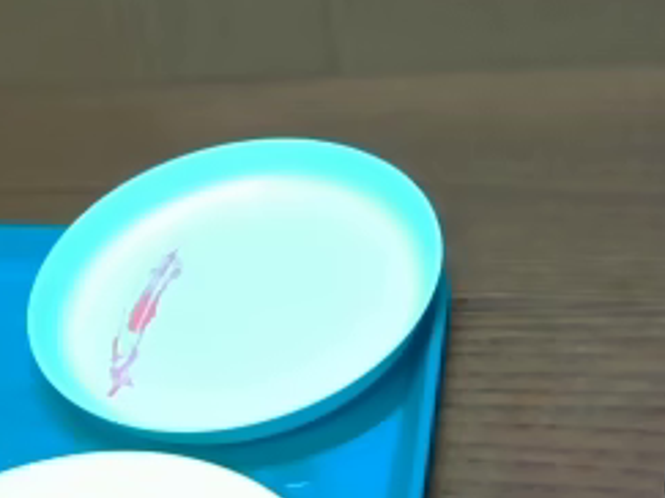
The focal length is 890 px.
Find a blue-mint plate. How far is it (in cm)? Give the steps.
Location: (236, 285)
Edges: (30, 344), (441, 241)
Size in pixels = √((441 − 30)² + (344 − 241)²) = 424 px
True size ≈ 18.3 cm
Depth = focal length × true size ÷ size in pixels = 890 × 18.3 ÷ 424 = 38.4 cm
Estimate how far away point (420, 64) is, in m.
0.632
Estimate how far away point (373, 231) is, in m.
0.419
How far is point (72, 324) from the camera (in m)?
0.403
